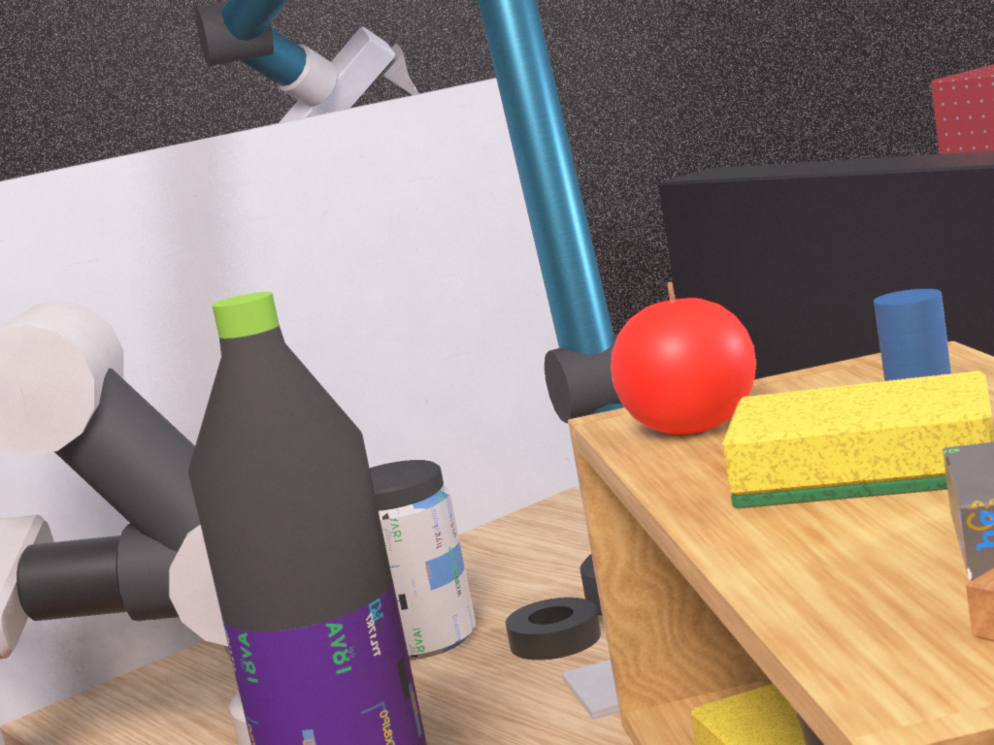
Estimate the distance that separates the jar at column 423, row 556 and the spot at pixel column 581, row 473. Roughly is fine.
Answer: Approximately 22 cm.
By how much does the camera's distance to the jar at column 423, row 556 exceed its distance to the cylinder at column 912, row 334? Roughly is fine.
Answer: Approximately 31 cm.
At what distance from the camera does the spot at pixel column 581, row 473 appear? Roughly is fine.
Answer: Approximately 90 cm.
